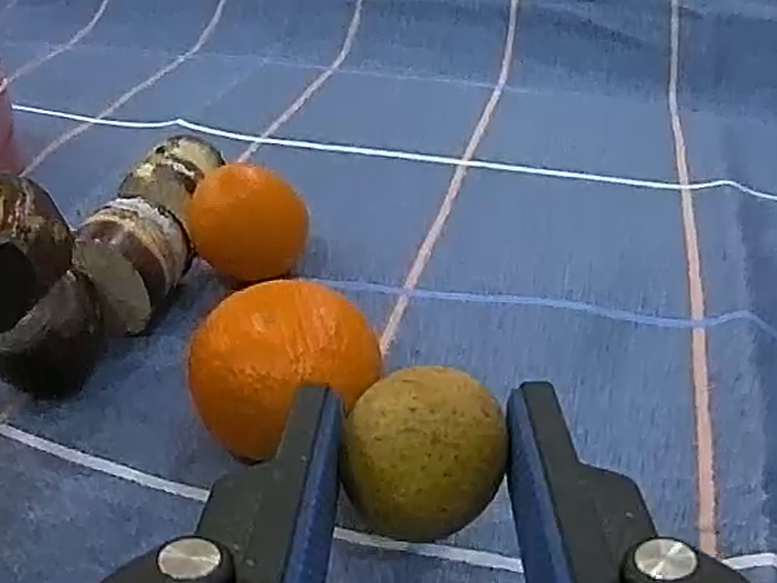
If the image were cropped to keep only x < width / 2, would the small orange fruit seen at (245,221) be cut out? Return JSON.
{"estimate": "no"}
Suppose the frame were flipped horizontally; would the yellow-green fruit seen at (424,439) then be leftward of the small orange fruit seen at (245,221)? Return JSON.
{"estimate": "yes"}
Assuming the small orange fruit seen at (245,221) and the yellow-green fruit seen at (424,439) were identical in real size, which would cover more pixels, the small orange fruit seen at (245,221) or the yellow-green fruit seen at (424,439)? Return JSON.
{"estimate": "the yellow-green fruit"}
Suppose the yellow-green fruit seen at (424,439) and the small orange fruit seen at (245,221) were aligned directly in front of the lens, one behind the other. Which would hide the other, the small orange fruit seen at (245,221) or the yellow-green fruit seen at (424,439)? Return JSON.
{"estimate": "the yellow-green fruit"}
